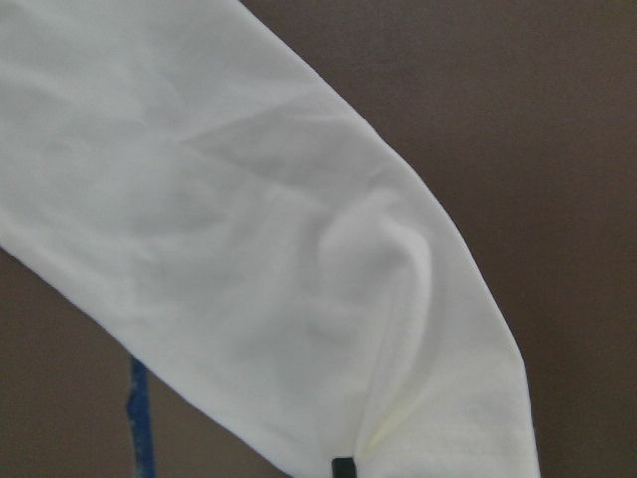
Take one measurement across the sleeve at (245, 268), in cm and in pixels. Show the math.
True size ≈ 12.7 cm
Opposite edges: (156, 376), (367, 122)
Size in pixels = √((367 − 156)² + (376 − 122)²) = 330 px
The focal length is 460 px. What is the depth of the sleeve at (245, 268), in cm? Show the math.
Depth = focal length × true size ÷ size in pixels = 460 × 12.7 ÷ 330 = 17.7 cm
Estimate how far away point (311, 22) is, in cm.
17.7
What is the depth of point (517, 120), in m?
0.17
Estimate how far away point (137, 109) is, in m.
0.18
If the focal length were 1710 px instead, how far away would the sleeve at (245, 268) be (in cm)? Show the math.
Depth = focal length × true size ÷ size in pixels = 1710 × 12.7 ÷ 330 = 65.8 cm
